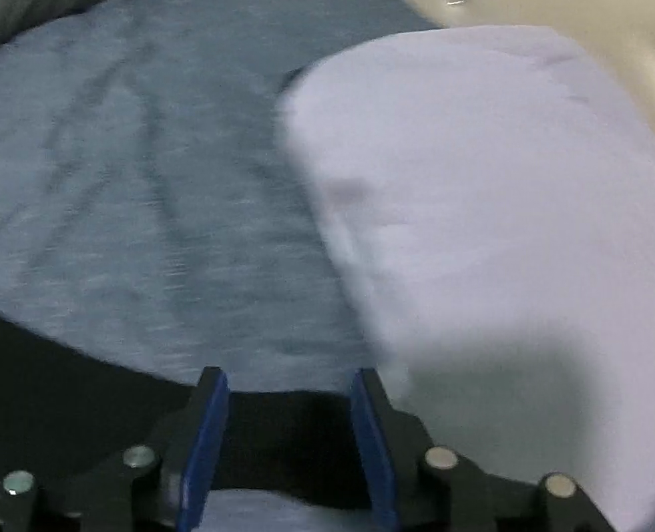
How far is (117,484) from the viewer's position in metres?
0.066

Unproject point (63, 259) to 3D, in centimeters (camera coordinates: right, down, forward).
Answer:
(-18.1, -0.6, 24.2)

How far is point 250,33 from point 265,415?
387 mm

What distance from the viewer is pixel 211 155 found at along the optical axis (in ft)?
0.990

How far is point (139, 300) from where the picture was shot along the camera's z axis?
232 mm

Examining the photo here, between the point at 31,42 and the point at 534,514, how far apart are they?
657mm

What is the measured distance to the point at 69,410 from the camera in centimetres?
18.1

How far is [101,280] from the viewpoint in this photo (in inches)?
9.30

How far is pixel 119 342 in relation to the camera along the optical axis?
0.708ft

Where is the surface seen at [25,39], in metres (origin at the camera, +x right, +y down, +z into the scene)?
(-0.416, -0.329, 0.397)

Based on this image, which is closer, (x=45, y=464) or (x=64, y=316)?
(x=45, y=464)

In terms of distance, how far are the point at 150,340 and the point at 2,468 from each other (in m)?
0.122

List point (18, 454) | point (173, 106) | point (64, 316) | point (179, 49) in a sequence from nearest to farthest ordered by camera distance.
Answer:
point (18, 454) → point (64, 316) → point (173, 106) → point (179, 49)

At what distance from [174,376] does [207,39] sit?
36.2cm

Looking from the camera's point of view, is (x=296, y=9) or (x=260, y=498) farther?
(x=296, y=9)

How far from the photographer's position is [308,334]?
22.7cm

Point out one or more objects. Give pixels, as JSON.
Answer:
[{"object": "white pillow", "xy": [512, 231]}]

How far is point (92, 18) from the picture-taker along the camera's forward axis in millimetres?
412
